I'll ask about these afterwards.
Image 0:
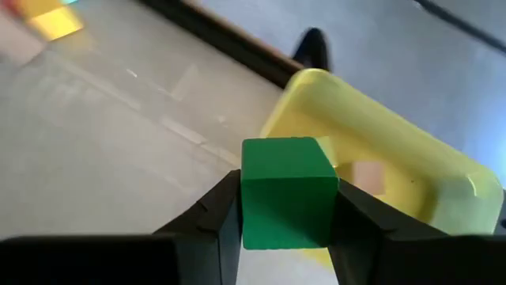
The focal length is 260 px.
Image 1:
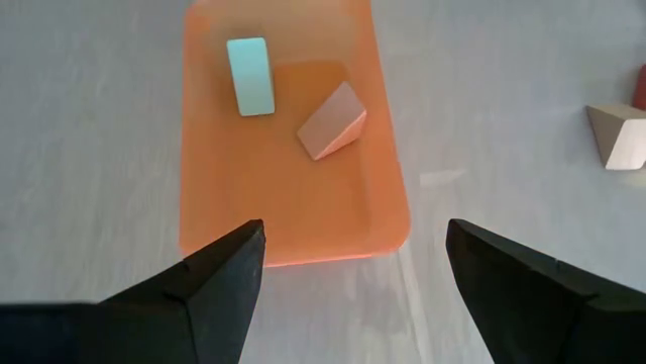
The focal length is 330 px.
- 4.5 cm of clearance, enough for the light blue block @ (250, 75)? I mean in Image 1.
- Yes.
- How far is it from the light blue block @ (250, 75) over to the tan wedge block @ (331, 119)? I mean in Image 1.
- 7.2 cm.
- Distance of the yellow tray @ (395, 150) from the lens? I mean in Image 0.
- 23.4 cm.
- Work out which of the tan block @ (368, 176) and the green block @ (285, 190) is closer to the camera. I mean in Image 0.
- The green block.
